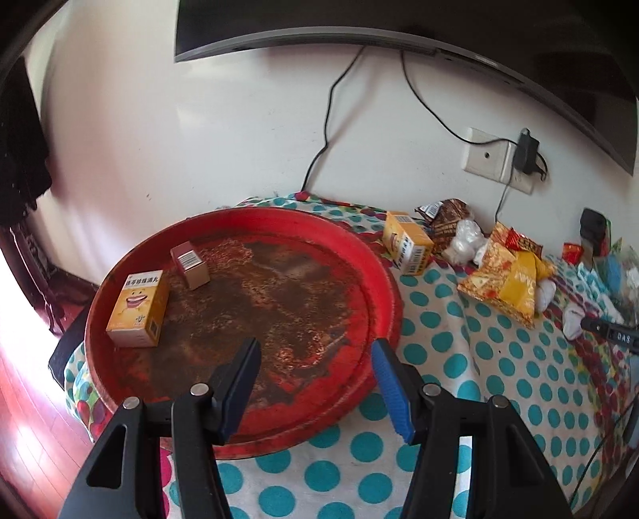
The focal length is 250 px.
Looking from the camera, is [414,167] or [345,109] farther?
[414,167]

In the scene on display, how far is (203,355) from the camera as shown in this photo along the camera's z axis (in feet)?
0.646

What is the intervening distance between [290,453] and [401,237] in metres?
0.268

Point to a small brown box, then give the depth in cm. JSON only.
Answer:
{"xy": [190, 265], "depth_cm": 25.0}

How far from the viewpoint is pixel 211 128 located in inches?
15.94

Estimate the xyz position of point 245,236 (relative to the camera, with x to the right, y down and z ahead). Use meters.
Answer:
(-0.105, -0.059, 0.354)

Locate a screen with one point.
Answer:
(399,24)

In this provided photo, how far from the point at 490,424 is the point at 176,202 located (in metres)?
0.672

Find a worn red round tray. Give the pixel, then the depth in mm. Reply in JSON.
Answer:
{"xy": [383, 288], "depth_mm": 238}

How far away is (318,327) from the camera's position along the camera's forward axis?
231 millimetres

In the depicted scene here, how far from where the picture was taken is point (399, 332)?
0.182 m

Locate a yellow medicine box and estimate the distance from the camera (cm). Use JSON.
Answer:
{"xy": [137, 309], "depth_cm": 19.1}

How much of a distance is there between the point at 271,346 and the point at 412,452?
15.1cm

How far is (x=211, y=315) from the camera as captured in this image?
0.234 m

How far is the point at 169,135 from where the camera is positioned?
1.380 feet

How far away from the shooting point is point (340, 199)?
0.457 metres

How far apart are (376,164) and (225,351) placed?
15.10 inches

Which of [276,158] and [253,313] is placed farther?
[276,158]

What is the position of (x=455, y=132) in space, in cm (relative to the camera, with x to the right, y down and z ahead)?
(24.5, -25.1, 32.4)

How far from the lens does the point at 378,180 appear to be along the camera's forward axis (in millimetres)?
419

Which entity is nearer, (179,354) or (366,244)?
(179,354)
